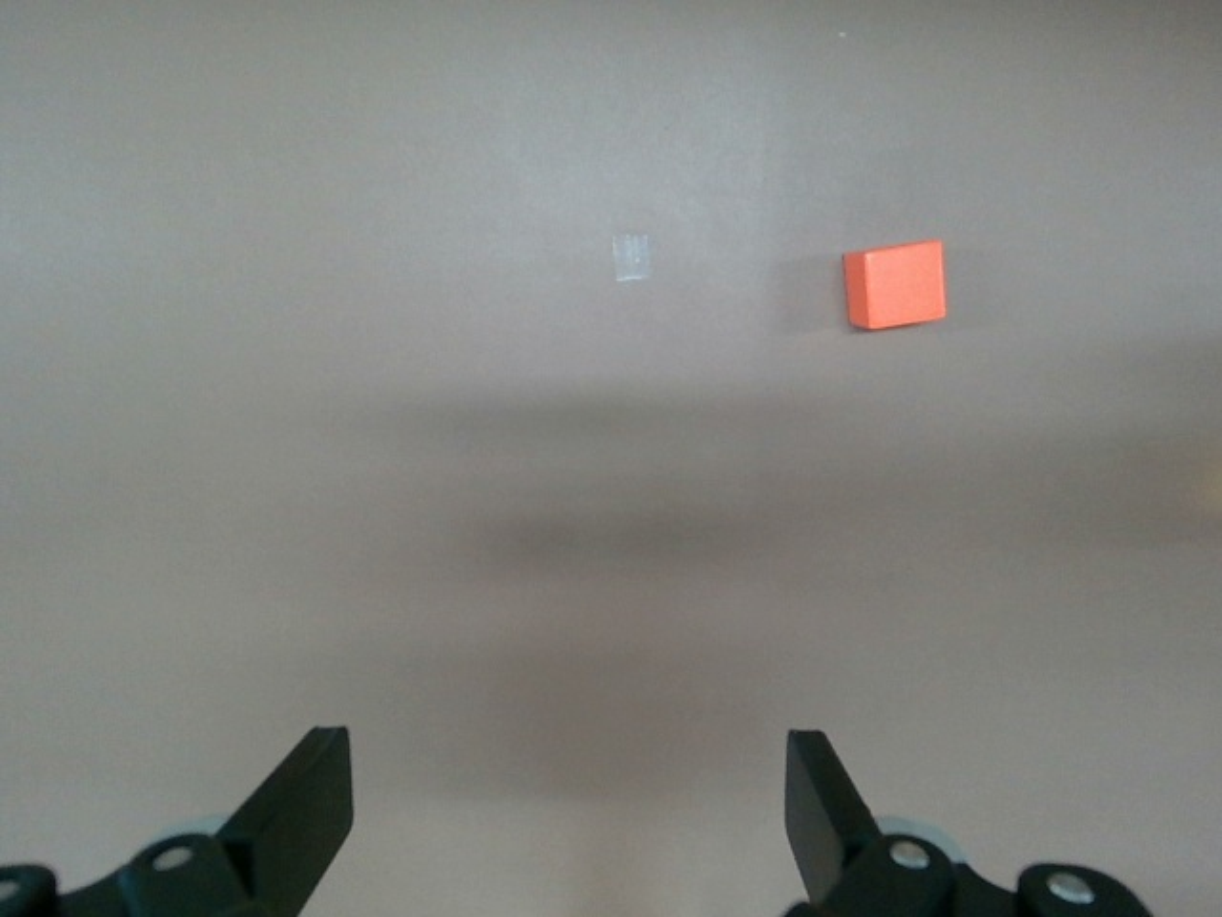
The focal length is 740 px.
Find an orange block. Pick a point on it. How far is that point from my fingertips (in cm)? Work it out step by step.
Where the fingertips would meet: at (570, 746), depth ≈ 16.4 cm
Orange block: at (898, 285), depth ≈ 47.0 cm
Ahead = object depth − fingertip depth = 47.0 − 16.4 = 30.6 cm
Right of the fingertips ≈ 19.0 cm
Down from the fingertips ≈ -17.8 cm
Straight-line distance = √(ahead² + right² + down²) = √(30.6² + 19.0² + (-17.8)²) = 40.2 cm
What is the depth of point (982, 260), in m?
0.51
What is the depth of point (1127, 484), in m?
0.55
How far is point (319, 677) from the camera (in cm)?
60.0
